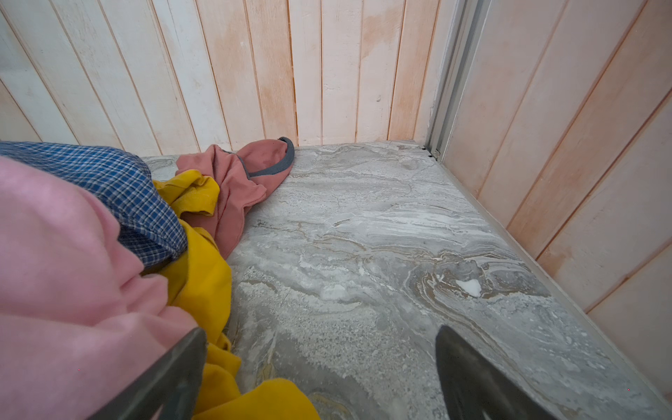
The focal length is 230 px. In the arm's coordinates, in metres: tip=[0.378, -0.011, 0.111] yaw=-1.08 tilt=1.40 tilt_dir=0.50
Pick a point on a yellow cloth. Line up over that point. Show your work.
Yellow cloth: at (199, 274)
Spot straight below the gripper: (324, 418)
Offset right in the picture: about -0.096 m
Offset up in the picture: about 0.076 m
Picture right, in the arm's axes = (cos(yaw), sin(yaw)) = (cos(-1.08), sin(-1.08)) = (0.471, -0.882)
Picture up, in the arm's axes = (-sin(yaw), cos(yaw)) = (0.882, 0.471)
Move = offset right * picture right + offset up * picture up = -0.096 * (0.471, -0.882) + 0.076 * (0.882, 0.471) = (0.022, 0.120) m
New position = tip + move = (0.378, -0.011) + (0.022, 0.120) = (0.400, 0.109) m
Distance to move = sqrt(0.022^2 + 0.120^2) = 0.122 m
Lined up to begin with (within 0.02 m)? 0.122 >= 0.02, so no
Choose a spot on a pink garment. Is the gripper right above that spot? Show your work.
Pink garment: at (68, 298)
Spot straight below the gripper: (324, 418)
Offset right in the picture: about -0.105 m
Offset up in the picture: about 0.014 m
Picture right, in the arm's axes = (cos(yaw), sin(yaw)) = (cos(-1.08), sin(-1.08)) = (0.471, -0.882)
Picture up, in the arm's axes = (-sin(yaw), cos(yaw)) = (0.882, 0.471)
Move = offset right * picture right + offset up * picture up = -0.105 * (0.471, -0.882) + 0.014 * (0.882, 0.471) = (-0.037, 0.099) m
New position = tip + move = (0.378, -0.011) + (-0.037, 0.099) = (0.341, 0.088) m
Distance to move = sqrt((-0.037)^2 + 0.099^2) = 0.106 m
Lined up (within 0.02 m)? 0.106 >= 0.02, so no
